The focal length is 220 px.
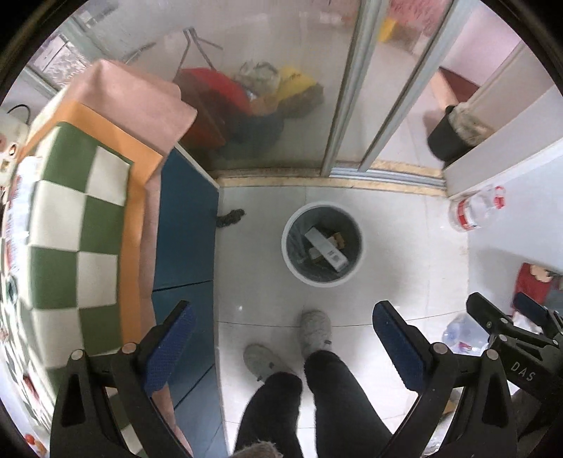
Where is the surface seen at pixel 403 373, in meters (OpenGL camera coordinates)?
(0.053, -0.059, -0.072)

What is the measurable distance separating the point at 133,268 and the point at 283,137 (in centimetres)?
58.4

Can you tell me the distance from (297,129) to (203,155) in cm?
40.1

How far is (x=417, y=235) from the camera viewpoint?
862mm

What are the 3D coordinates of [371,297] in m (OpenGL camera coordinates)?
(0.371, -0.242, -0.844)

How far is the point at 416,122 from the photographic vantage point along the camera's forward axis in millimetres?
929

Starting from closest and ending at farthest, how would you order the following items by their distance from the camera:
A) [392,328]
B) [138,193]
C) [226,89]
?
[392,328] < [138,193] < [226,89]

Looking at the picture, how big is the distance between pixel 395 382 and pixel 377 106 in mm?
1149

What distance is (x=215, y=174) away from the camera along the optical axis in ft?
3.038

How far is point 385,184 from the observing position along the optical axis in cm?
89.5

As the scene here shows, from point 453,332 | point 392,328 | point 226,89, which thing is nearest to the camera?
point 392,328

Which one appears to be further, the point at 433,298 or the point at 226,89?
the point at 433,298

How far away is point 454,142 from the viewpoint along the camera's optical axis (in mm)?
700

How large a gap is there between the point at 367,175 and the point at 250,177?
0.530 m

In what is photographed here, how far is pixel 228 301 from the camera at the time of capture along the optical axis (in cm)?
85.5

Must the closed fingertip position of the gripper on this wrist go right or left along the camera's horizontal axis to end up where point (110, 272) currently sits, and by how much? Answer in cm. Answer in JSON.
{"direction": "left", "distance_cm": 25.6}

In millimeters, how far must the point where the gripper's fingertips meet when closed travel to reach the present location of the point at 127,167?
322

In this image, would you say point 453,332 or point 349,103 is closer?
point 349,103

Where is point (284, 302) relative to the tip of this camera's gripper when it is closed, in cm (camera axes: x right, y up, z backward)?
(0.3, -21.8, -72.3)

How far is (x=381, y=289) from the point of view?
846 mm

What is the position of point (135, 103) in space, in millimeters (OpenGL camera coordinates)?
(-239, 222, -234)

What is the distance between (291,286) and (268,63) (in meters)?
0.767

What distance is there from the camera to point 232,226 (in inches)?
35.24

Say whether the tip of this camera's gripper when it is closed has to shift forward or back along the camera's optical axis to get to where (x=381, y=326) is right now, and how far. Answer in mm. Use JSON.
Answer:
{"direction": "back", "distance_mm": 31}

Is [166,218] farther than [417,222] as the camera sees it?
No

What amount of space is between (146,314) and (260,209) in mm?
664

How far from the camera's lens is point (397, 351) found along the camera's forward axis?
0.264ft
